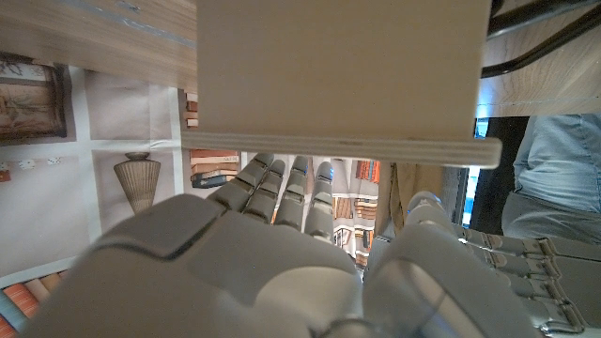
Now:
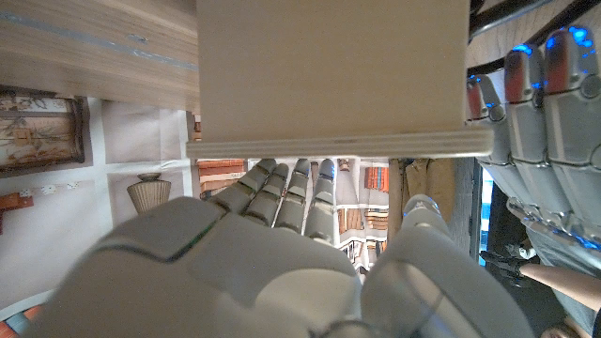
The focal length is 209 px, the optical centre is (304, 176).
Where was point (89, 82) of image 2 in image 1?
[72, 49]
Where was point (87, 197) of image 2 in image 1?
[71, 174]
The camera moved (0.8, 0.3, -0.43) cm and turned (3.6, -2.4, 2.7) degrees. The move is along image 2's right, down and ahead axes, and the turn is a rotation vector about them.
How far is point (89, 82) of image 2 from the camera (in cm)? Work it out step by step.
Same point in image 1: (72, 49)
Lens distortion: small, but non-square pixels can throw off triangulation
Estimated depth ≈ 25.3 cm
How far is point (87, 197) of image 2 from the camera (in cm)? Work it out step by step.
Same point in image 1: (71, 174)
Lens distortion: small
Without the rotation = (71, 174) rotated by (-3.6, 2.4, -2.7) degrees = (90, 197)
Shift in x = 90 - 87 = 3 px, too small to triangulate
Estimated depth ≈ 40.6 cm
